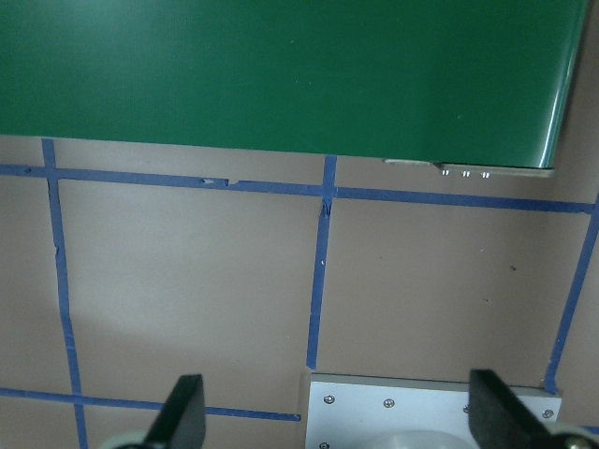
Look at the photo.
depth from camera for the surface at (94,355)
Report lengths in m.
0.446
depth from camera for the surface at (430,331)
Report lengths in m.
0.424
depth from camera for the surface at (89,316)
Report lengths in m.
0.431
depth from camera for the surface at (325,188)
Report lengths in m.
0.382
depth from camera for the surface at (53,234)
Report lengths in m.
0.405
